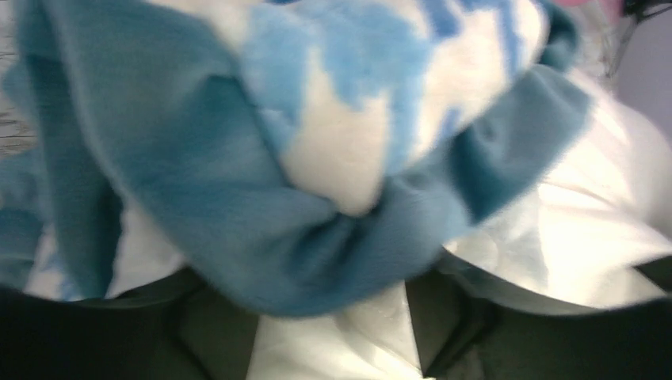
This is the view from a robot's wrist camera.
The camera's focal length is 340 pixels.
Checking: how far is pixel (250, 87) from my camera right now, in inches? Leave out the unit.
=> 3.8
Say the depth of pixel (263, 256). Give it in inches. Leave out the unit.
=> 3.9
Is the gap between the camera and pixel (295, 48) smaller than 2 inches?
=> No
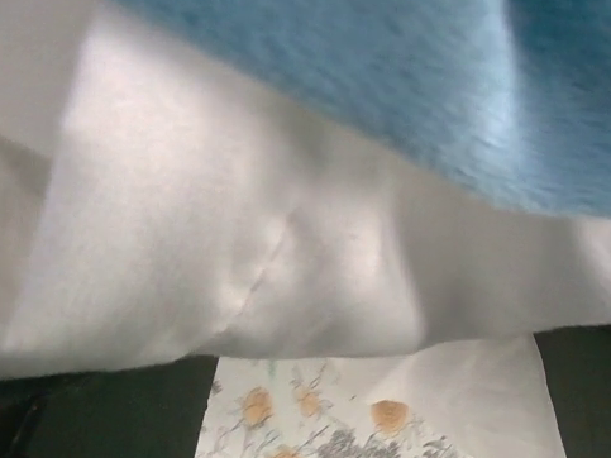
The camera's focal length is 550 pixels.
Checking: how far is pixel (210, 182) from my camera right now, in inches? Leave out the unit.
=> 3.7
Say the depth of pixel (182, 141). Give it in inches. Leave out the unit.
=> 3.7
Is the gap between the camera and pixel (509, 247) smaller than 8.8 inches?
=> Yes
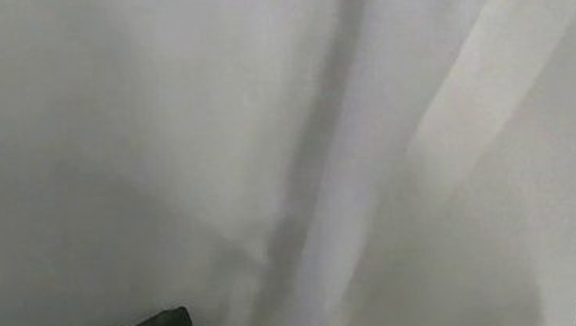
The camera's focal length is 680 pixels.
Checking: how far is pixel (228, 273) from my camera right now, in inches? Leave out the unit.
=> 5.6
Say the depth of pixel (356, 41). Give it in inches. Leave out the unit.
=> 5.8
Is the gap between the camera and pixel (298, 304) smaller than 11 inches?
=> Yes
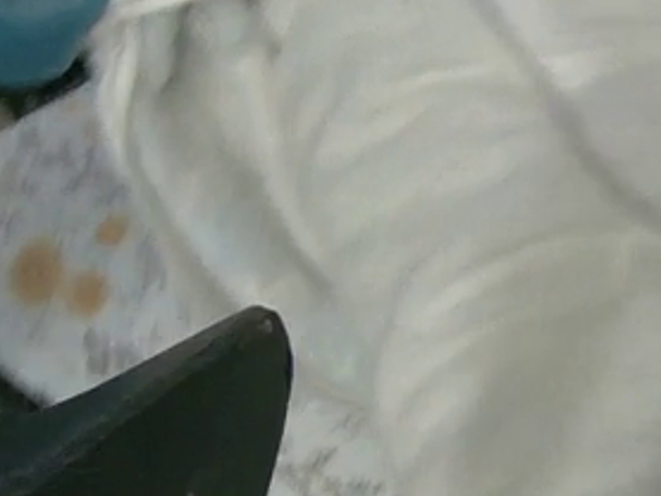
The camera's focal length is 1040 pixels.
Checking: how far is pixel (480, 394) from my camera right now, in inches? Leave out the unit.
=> 8.9
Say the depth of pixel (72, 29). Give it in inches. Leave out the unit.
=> 14.0
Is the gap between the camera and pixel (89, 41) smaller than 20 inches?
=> Yes
